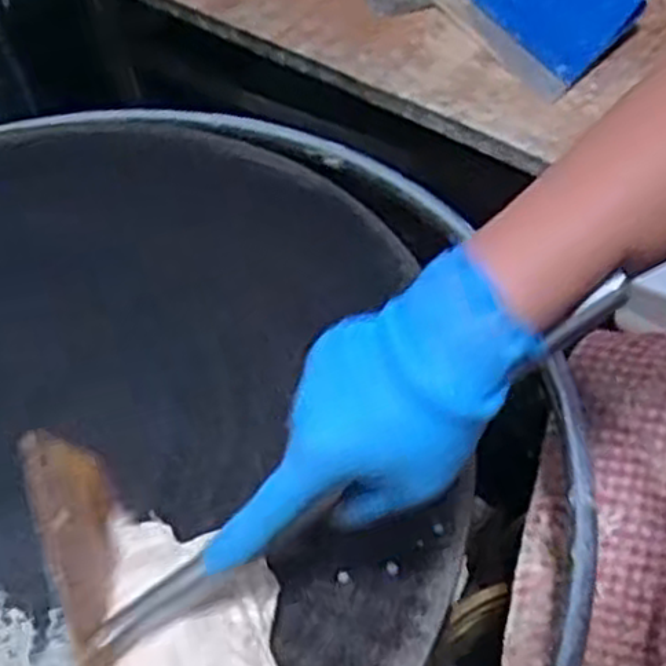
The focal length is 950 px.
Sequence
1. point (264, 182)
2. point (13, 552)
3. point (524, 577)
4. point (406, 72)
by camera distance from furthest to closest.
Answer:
1. point (406, 72)
2. point (264, 182)
3. point (524, 577)
4. point (13, 552)

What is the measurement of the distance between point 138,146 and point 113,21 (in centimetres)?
52.3

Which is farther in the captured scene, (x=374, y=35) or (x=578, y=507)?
(x=374, y=35)

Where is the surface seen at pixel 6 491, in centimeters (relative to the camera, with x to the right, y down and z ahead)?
(-18.6, 9.1, 55.7)

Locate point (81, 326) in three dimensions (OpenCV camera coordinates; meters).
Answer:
(-0.165, -0.004, 0.645)

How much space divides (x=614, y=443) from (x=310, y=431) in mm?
291

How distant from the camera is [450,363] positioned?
38.6cm

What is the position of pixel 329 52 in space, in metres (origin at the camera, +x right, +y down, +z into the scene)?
(-0.002, -0.234, 0.809)

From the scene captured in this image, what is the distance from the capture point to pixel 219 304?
653 mm

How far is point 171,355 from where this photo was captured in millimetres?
636

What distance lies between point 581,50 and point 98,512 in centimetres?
52.1

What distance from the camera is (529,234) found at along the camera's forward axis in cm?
40.4

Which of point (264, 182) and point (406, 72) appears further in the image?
point (406, 72)

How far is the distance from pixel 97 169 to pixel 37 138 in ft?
0.275

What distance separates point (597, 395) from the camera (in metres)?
0.640

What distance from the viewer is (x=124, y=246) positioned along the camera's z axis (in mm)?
682

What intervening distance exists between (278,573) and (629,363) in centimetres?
29.0

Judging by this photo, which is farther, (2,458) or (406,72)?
(406,72)

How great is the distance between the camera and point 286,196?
685 millimetres

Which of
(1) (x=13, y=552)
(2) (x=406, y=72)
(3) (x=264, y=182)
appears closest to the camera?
(1) (x=13, y=552)

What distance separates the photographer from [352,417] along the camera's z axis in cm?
41.0

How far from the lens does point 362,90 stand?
81.3 cm

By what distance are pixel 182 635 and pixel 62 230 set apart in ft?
1.110
